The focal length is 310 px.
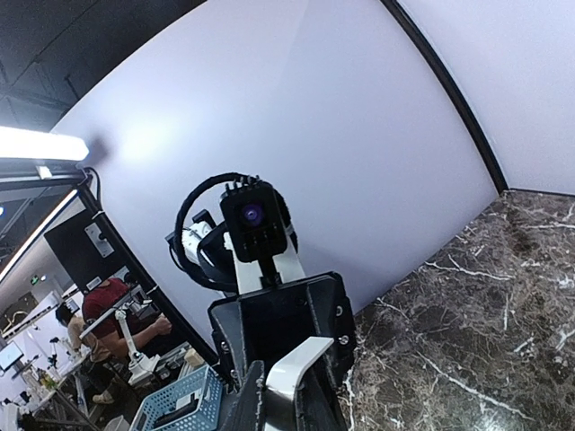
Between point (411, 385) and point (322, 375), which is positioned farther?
point (411, 385)

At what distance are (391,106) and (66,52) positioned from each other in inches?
120.19

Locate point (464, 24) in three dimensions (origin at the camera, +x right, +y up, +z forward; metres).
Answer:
(0.450, 0.464, 0.551)

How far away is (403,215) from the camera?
2.600 ft

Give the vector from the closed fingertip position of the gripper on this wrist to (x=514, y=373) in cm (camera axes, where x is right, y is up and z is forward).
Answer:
(34.6, -18.0, 22.6)

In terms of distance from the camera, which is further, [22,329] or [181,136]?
[22,329]

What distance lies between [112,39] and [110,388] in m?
3.763

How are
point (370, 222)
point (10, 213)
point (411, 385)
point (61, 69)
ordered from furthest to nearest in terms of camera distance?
point (10, 213)
point (61, 69)
point (370, 222)
point (411, 385)

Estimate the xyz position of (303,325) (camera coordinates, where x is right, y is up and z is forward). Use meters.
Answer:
(0.017, -0.078, 0.210)

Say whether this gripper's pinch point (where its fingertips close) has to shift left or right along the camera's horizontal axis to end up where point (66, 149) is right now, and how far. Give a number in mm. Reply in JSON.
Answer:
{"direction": "left", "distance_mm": 495}

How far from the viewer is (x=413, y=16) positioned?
2.268 ft

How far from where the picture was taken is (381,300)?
0.745 meters

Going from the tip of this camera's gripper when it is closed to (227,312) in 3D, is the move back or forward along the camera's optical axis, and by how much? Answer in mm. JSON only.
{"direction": "forward", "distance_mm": 105}

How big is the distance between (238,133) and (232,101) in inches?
3.30

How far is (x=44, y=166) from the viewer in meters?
0.536

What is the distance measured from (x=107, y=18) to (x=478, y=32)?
304.5 centimetres

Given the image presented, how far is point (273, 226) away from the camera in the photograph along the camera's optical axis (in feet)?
0.657

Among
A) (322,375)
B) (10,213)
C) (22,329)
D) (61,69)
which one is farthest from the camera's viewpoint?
(10,213)

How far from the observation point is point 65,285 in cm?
395.0

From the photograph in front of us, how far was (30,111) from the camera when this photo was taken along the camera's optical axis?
2334 mm

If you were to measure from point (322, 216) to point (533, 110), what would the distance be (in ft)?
1.977

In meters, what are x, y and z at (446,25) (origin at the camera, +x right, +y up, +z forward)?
(0.431, 0.493, 0.609)

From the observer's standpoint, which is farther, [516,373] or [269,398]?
[516,373]

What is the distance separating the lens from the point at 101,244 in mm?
862

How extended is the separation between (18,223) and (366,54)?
18.202ft

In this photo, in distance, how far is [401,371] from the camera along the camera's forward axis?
0.492m

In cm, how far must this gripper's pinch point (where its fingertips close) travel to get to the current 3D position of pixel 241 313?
10.2
